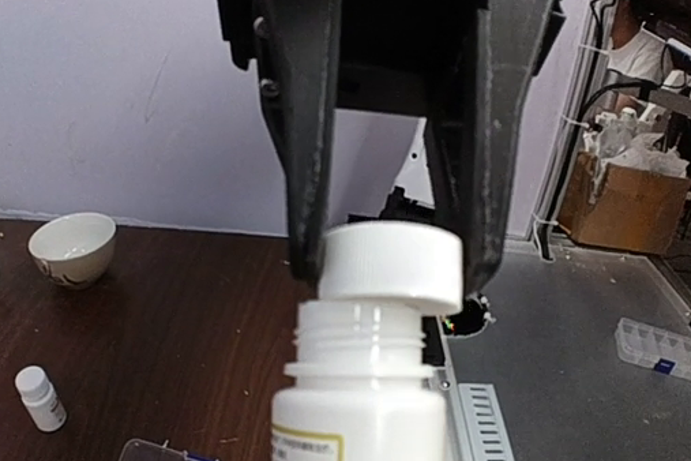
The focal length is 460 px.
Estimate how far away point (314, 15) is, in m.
0.083
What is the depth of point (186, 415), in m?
0.388
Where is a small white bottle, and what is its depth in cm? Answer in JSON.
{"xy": [37, 392], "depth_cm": 31.8}
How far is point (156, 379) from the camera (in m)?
0.417
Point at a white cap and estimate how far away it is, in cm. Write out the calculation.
Location: (376, 261)
Edges: (325, 257), (461, 274)
Span in the image = √((461 − 325)² + (274 − 257)²) = 137 px
True span ≈ 2.4 cm
Distance from the camera = focal length × true span / span in the image = 460 × 2.4 / 137 = 8.1 cm
